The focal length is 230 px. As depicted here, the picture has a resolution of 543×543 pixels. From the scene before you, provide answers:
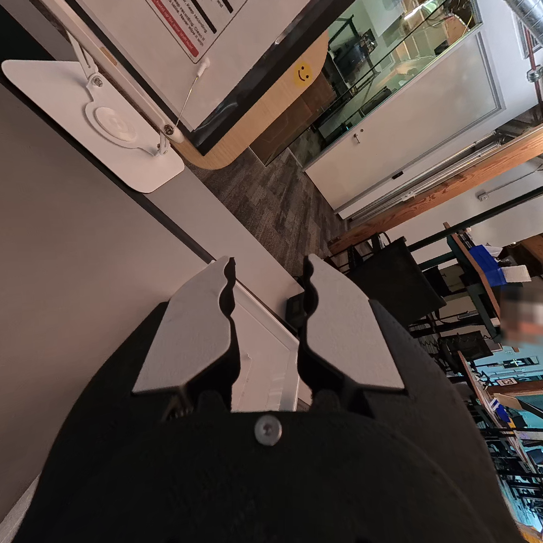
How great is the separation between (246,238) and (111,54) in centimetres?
36.6

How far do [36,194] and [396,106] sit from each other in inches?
158.46

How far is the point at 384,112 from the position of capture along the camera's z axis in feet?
10.293

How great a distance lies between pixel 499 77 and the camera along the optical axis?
2663 millimetres

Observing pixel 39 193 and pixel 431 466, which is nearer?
pixel 431 466

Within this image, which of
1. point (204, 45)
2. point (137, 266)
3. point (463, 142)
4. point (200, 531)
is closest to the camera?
point (200, 531)

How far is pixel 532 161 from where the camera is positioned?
3588 mm

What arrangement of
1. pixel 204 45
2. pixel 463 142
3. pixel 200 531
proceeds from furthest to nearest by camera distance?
pixel 463 142 → pixel 204 45 → pixel 200 531

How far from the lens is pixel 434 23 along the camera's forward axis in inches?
112.51

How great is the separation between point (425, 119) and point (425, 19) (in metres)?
1.311

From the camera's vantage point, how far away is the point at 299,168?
3.735 meters

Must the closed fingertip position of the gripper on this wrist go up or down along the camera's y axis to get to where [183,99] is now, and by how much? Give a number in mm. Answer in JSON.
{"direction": "up", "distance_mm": 210}

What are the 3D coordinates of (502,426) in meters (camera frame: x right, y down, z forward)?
(3.344, 2.245, 3.303)

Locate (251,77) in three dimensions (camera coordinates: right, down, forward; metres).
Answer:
(-0.025, -0.242, 0.284)

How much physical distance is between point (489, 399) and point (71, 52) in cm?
530.4

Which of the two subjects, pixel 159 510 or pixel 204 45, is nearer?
pixel 159 510

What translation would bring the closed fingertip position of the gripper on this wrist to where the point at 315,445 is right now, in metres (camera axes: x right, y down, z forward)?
(0.010, 0.044, -0.097)

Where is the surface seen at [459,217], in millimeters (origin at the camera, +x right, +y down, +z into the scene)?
(3568, -1019, 4331)

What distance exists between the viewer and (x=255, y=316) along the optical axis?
1.171 ft

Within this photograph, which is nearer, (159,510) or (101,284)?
(159,510)

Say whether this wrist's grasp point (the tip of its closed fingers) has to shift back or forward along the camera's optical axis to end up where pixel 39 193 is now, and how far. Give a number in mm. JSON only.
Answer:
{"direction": "forward", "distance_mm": 132}

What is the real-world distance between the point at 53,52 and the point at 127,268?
38.4cm

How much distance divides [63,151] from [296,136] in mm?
2498

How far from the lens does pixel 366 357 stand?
0.070 meters

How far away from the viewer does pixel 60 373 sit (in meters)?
0.230

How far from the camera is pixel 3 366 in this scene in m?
0.205

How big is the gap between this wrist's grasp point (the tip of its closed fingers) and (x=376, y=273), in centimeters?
75.8
